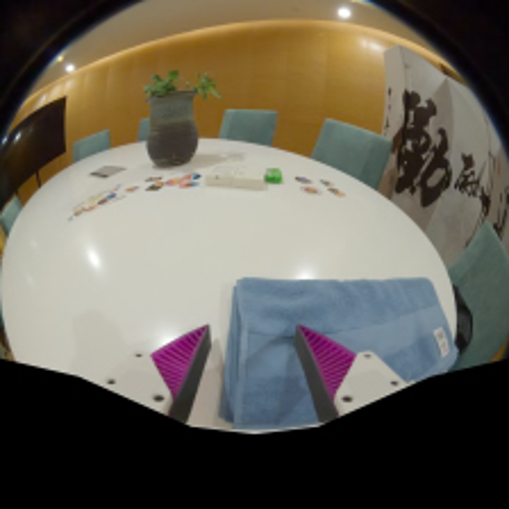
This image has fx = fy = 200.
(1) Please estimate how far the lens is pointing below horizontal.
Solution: roughly 41 degrees
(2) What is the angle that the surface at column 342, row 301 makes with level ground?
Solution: roughly 17 degrees
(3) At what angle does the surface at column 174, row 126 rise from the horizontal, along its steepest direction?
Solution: roughly 79 degrees
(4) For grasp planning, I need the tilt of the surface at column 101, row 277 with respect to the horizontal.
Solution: roughly 0 degrees
